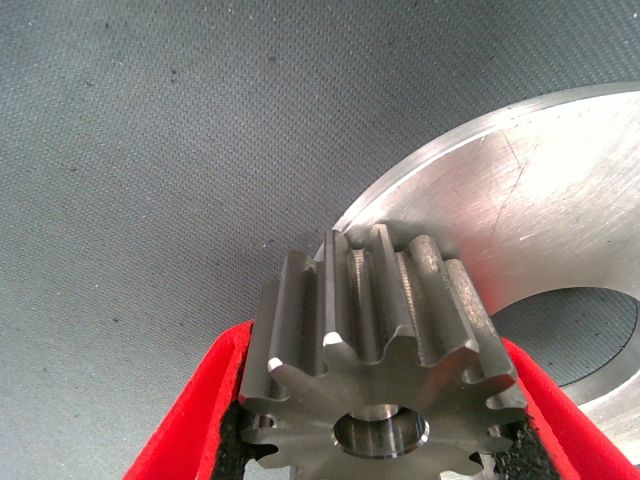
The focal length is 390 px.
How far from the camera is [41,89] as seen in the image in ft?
0.252

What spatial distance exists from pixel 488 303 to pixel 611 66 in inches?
2.24

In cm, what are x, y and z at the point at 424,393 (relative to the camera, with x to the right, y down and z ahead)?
(1.6, 2.4, 6.3)

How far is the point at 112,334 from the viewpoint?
11.5cm

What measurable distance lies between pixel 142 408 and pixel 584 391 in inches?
5.63

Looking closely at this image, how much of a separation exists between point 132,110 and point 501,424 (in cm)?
9.1

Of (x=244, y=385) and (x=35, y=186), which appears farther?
(x=35, y=186)

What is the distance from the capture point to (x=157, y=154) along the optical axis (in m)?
0.083

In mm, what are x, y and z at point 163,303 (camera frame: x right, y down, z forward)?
(-45, 16, 107)

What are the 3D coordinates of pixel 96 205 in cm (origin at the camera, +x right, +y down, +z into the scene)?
(-5.4, -0.9, 9.1)

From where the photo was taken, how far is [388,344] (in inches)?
2.28

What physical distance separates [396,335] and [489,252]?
0.043 m

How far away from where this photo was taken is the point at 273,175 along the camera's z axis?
85mm

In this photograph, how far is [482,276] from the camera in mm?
93

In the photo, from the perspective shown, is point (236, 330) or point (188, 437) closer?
point (188, 437)

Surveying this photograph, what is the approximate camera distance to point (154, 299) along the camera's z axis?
107 mm

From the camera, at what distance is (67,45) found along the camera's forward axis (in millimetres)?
72

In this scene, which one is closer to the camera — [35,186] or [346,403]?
[346,403]

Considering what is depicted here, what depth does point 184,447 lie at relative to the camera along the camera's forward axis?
60mm

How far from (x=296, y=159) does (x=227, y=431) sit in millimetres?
54

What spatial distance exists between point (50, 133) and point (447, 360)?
0.090m
